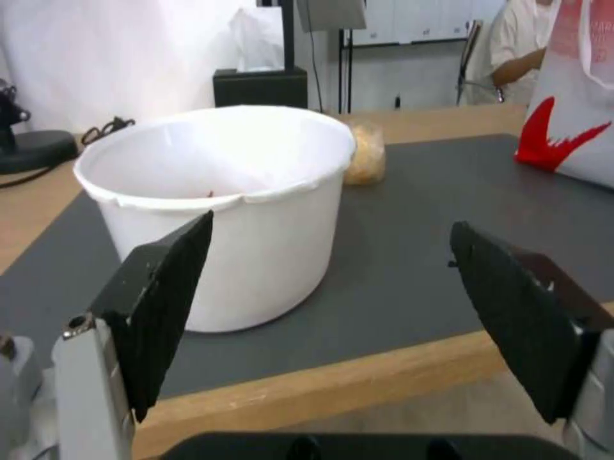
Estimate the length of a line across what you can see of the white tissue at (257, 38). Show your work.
Real size ~ 10.1 cm
Endpoints: (235, 40), (282, 37)
Size in the image = sqrt((282 - 235)**2 + (40 - 37)**2) = 47 px
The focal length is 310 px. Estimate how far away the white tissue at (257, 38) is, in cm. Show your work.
Depth = focal length * real size / size in the image = 310 * 10.1 / 47 = 66.6 cm
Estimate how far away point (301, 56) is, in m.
2.695
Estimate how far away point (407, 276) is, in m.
0.289
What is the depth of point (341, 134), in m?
0.289
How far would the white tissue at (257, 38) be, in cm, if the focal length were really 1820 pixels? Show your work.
Depth = focal length * real size / size in the image = 1820 * 10.1 / 47 = 391.1 cm
